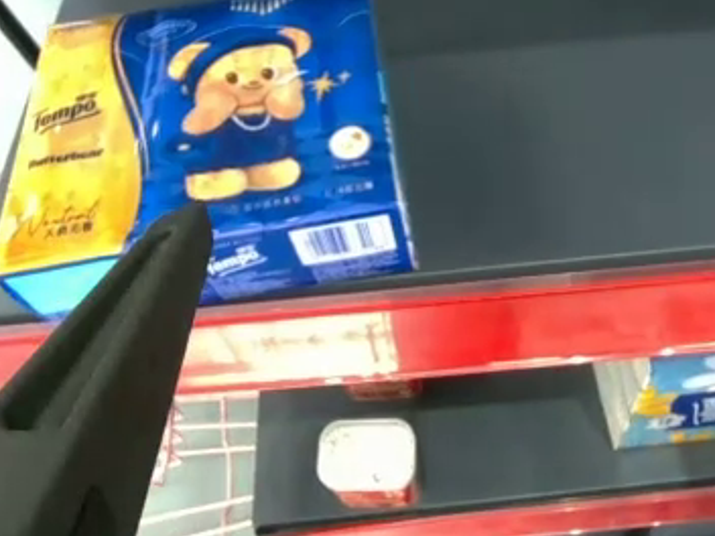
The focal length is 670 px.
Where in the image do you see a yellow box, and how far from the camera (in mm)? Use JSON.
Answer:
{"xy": [57, 139], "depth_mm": 296}

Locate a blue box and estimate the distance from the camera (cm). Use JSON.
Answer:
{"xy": [256, 114], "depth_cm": 28.0}

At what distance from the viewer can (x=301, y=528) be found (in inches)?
25.97

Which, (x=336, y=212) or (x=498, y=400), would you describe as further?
(x=498, y=400)

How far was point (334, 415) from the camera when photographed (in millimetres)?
703

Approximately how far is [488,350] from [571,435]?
406mm

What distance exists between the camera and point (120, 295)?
0.10 metres

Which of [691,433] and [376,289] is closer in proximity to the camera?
[376,289]

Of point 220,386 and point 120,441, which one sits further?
point 220,386

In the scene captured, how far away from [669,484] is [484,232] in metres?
0.46

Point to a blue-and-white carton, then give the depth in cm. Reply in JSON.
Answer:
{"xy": [697, 396], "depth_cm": 53.8}

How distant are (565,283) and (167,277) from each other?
0.21 meters

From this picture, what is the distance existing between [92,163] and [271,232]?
3.46 inches

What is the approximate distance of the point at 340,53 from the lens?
290 millimetres

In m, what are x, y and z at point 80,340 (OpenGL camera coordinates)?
(-0.037, -0.010, -0.094)

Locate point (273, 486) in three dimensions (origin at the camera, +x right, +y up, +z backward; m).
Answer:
(-0.082, -0.217, -0.674)

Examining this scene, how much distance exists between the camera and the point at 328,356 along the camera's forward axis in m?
0.31

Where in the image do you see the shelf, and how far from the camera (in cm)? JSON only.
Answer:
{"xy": [626, 106], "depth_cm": 31.8}

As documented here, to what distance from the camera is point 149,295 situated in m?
0.10

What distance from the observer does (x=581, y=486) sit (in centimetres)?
63.2

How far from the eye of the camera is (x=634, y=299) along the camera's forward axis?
283 mm
